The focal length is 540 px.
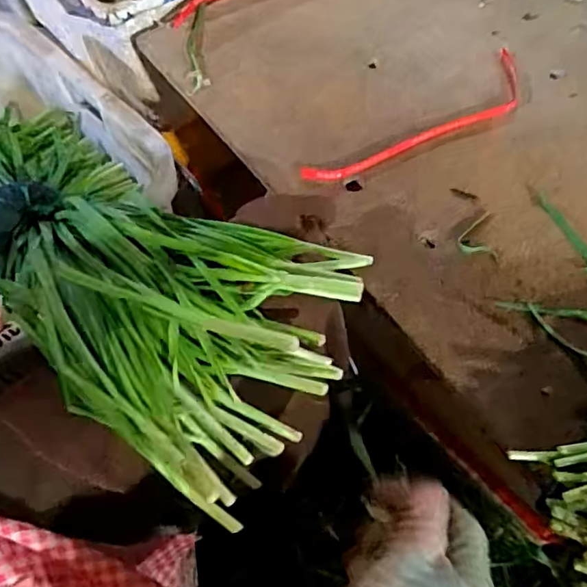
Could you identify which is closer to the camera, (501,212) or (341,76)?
(501,212)

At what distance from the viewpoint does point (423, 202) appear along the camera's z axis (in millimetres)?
523

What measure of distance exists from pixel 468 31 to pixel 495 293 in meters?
0.38

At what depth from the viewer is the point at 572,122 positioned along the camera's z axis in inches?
22.51

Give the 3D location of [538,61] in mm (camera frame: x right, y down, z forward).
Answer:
(289, -274, 624)

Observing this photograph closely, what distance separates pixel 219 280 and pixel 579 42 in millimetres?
563

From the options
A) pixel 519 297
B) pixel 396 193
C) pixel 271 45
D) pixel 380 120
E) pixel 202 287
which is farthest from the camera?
pixel 271 45

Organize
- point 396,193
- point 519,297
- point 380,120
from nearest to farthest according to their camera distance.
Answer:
point 519,297
point 396,193
point 380,120

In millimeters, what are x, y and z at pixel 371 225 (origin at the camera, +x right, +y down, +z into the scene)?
(75, -65, 514)

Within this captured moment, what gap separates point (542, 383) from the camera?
42.8 cm

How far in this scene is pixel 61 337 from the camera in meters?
0.35

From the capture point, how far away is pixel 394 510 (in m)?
0.30

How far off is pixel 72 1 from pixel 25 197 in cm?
43.9

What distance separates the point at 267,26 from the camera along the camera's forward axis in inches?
27.12

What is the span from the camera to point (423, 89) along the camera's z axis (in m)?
0.61

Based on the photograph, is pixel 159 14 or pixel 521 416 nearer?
pixel 521 416

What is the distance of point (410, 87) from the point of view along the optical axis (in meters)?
0.61

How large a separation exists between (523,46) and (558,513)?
0.54 m

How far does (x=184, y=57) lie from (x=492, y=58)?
368 mm

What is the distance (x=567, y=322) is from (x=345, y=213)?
217 mm

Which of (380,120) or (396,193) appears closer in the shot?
(396,193)

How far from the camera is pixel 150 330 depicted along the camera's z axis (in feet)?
1.15

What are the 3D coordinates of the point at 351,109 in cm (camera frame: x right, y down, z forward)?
(6.6, -20.7, 60.4)
